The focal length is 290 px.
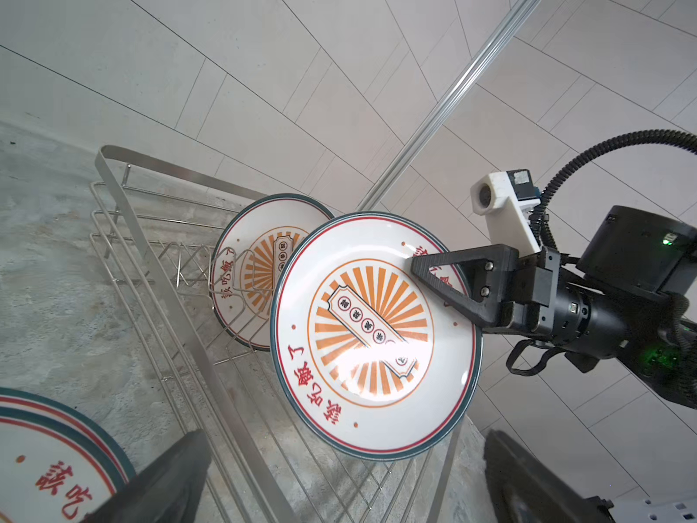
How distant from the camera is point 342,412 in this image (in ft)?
0.68

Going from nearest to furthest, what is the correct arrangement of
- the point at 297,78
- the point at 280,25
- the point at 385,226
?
1. the point at 385,226
2. the point at 280,25
3. the point at 297,78

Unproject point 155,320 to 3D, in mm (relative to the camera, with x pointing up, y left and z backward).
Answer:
(-59, 206, -306)

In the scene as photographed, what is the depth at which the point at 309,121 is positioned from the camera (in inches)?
25.67

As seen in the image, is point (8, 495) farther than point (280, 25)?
No

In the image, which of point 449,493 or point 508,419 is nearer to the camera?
point 449,493

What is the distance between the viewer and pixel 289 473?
0.924 ft

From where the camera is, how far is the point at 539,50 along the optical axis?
74.9cm

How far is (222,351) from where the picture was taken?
0.33 metres

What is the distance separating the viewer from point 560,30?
0.73 metres

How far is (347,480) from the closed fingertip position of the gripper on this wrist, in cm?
28.9

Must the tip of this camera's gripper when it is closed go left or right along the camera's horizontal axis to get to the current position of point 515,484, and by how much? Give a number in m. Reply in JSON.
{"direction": "right", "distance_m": 0.045}

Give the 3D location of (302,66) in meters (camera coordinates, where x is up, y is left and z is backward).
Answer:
(0.340, 0.087, -0.565)

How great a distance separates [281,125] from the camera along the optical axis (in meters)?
0.62

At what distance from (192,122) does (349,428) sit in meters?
0.54

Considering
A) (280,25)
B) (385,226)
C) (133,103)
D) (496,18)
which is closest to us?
(385,226)

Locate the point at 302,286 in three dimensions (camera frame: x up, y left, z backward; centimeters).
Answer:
(-1.9, 3.5, -22.3)

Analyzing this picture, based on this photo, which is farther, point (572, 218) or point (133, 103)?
point (572, 218)

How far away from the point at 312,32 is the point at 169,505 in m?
0.64

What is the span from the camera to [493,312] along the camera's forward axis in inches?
9.34

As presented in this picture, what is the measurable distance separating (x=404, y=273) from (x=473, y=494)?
424 mm

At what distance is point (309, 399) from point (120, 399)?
0.539 feet

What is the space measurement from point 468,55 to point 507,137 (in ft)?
0.75

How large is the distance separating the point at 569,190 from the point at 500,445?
783mm

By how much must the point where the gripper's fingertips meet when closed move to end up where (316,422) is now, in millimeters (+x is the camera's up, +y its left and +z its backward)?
(-48, 21, -105)

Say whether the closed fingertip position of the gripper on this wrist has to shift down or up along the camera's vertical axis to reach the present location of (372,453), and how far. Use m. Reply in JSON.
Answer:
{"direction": "down", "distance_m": 0.072}

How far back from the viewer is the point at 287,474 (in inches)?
10.99
